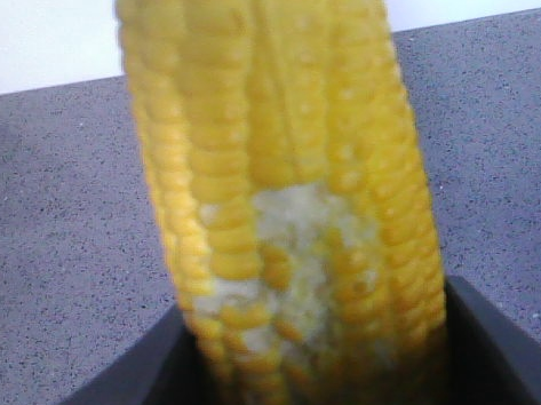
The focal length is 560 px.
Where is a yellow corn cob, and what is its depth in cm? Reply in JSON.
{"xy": [273, 113], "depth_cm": 8.5}
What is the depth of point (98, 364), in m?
0.428
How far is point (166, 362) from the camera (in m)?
0.087
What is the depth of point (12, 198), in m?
0.506
